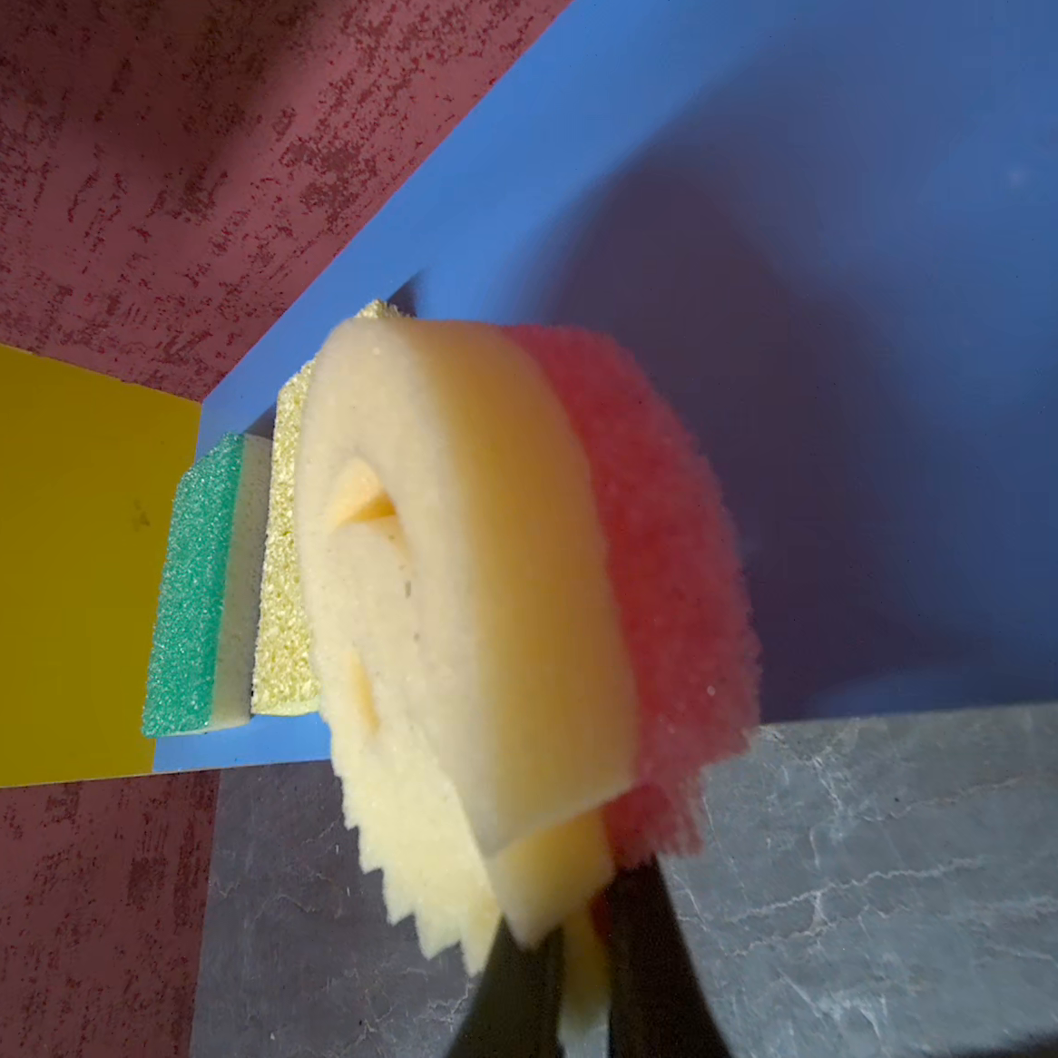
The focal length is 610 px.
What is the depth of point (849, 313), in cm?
10.8
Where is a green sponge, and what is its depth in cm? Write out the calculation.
Position in the image: (206, 621)
Endpoints: (195, 732), (219, 441)
Apparent size = √((219 − 195)² + (732 − 441)²) = 292 px
Real size ≈ 11.6 cm
Depth = focal length × real size / apparent size = 610 × 11.6 / 292 = 24.2 cm
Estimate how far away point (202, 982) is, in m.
0.539
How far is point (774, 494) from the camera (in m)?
0.111
